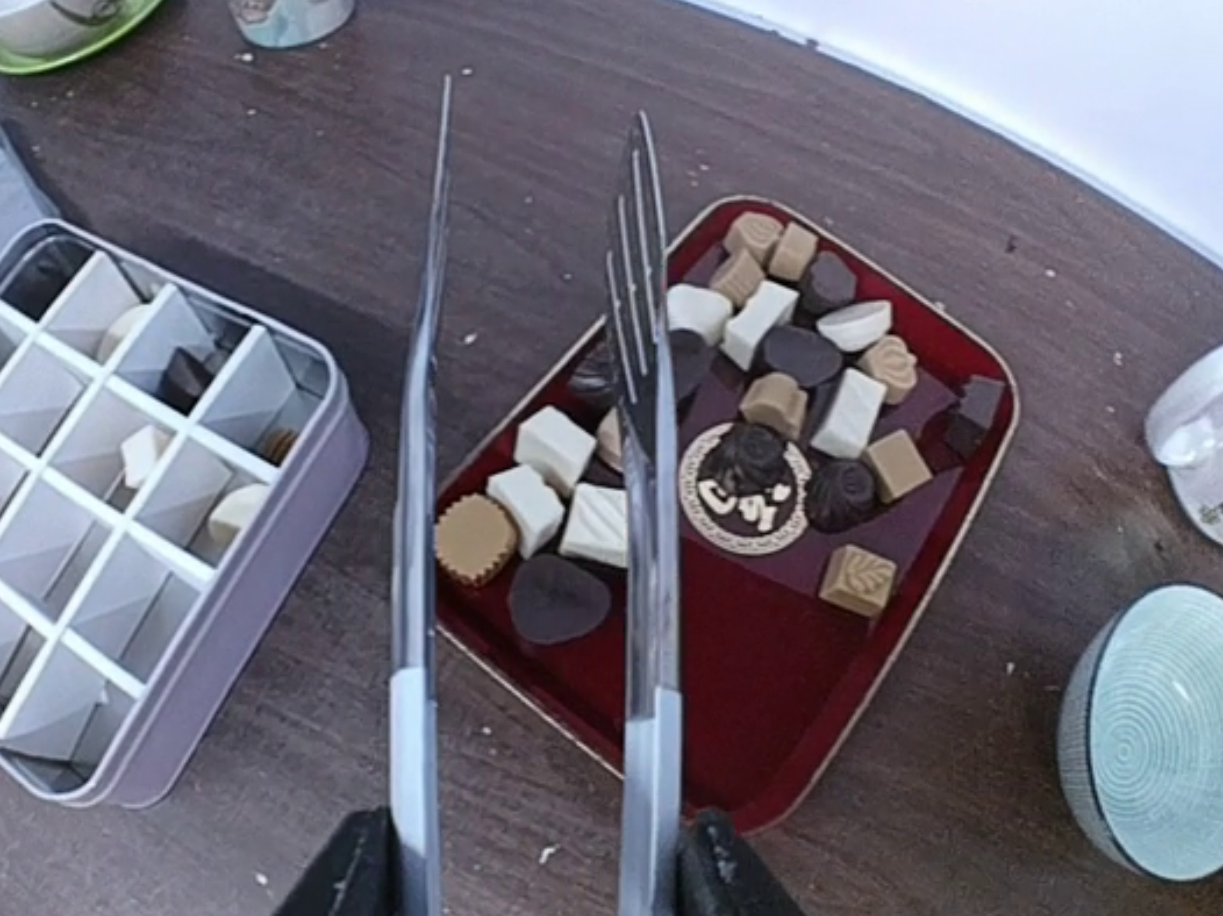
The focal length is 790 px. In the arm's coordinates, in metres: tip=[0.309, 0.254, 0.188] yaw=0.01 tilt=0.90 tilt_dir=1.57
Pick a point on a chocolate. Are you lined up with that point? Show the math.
Chocolate: at (794, 349)
Spot straight below the gripper: (533, 823)
Offset right in the picture ≈ 0.109 m
Offset up in the picture ≈ 0.174 m
Picture right, in the arm's axes = (cos(yaw), sin(yaw)) = (cos(0.01), sin(0.01)) = (1.000, 0.010)
Picture up, in the arm's axes = (-sin(yaw), cos(yaw)) = (-0.010, 1.000)
Move = offset right · picture right + offset up · picture up = 0.109 · (1.000, 0.010) + 0.174 · (-0.010, 1.000) = (0.107, 0.175) m
Goal = tip + move = (0.309, 0.254) + (0.107, 0.175) = (0.416, 0.429) m
Length of the move = √(0.107² + 0.175²) = 0.205 m
Lined up (within 0.02 m)? 0.205 ≥ 0.02, so no
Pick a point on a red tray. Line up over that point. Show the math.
Red tray: at (782, 668)
Spot straight below the gripper: (533, 823)
Offset right in the picture ≈ 0.093 m
Offset up in the picture ≈ 0.051 m
Picture right, in the arm's axes = (cos(yaw), sin(yaw)) = (cos(0.01), sin(0.01)) = (1.000, 0.010)
Picture up, in the arm's axes = (-sin(yaw), cos(yaw)) = (-0.010, 1.000)
Move = offset right · picture right + offset up · picture up = 0.093 · (1.000, 0.010) + 0.051 · (-0.010, 1.000) = (0.092, 0.052) m
Goal = tip + move = (0.309, 0.254) + (0.092, 0.052) = (0.401, 0.306) m
Length of the move = √(0.092² + 0.052²) = 0.106 m
Lined up to begin with (within 0.02 m)? 0.106 ≥ 0.02, so no
